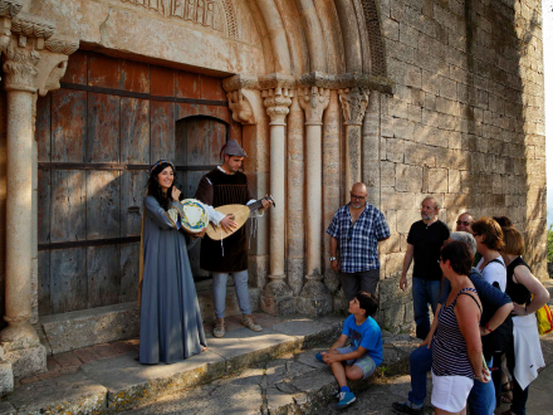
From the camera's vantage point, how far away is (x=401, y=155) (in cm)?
520

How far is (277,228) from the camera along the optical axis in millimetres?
4703

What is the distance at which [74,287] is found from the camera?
3885 mm

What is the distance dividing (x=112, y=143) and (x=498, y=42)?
20.6 ft

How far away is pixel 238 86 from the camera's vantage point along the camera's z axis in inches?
180

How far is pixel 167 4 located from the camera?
160 inches

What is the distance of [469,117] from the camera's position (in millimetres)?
6464

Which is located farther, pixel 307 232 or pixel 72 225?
pixel 307 232

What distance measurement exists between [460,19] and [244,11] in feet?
11.2

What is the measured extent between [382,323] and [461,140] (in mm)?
3003

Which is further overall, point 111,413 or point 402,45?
point 402,45

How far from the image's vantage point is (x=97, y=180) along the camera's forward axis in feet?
13.0

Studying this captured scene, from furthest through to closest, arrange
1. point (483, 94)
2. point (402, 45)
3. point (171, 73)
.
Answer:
point (483, 94) > point (402, 45) > point (171, 73)

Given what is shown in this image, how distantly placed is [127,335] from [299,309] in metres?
1.65

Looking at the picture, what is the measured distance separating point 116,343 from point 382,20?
4157 millimetres

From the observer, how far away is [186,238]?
155 inches

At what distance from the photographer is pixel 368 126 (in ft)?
15.9

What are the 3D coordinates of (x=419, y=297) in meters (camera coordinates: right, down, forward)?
(1.40, 0.88, 4.41)

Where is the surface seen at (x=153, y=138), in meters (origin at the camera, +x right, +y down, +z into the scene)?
(-1.12, -0.64, 4.26)

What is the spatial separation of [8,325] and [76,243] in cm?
83

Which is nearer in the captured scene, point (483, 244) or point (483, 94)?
point (483, 244)

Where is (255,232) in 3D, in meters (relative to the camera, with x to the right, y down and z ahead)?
(-0.21, 0.25, 4.76)

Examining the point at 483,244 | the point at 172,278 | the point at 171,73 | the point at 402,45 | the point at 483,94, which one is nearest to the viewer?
the point at 483,244
